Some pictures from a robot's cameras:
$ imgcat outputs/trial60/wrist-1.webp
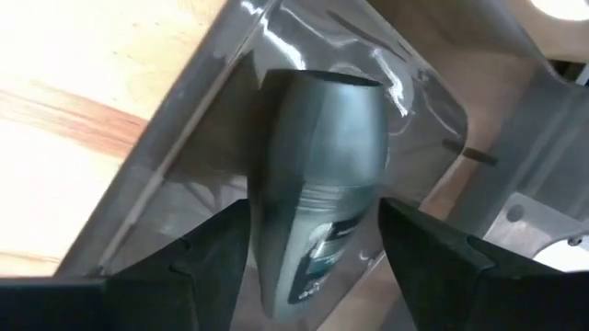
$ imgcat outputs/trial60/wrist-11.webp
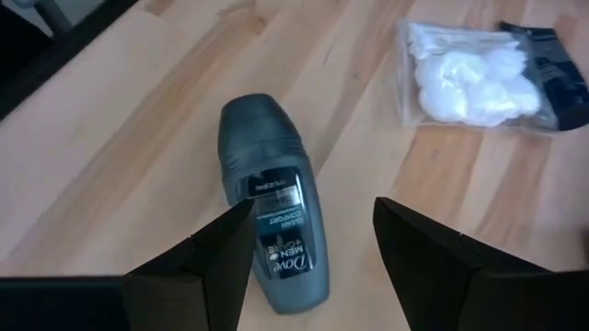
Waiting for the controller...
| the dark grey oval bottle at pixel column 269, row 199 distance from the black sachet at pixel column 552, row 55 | 23.7 centimeters |
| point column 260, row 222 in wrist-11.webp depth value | 13.9 centimeters |
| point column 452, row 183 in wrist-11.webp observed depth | 19.0 centimeters |
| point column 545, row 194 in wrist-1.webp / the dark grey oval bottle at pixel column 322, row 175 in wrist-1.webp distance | 14.9 centimeters |
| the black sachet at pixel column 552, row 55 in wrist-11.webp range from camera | 21.8 centimeters |
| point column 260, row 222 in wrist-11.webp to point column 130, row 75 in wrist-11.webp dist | 14.5 centimeters |
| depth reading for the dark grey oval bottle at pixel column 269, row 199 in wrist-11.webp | 13.9 centimeters |
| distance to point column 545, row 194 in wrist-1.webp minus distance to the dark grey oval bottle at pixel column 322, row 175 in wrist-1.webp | 7.7 centimeters |
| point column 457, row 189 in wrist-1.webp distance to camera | 16.7 centimeters |
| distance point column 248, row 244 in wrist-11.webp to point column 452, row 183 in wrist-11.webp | 15.2 centimeters |
